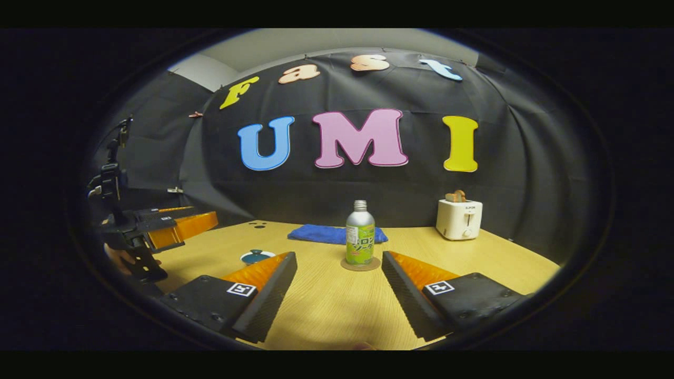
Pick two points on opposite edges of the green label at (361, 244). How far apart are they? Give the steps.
True span ≈ 6.3 cm
Endpoints: (346, 244), (373, 244)
Span in the image = 373 − 346 = 27 px
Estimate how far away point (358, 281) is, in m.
0.302
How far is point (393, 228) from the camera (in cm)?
68.8
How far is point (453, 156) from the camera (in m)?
0.563
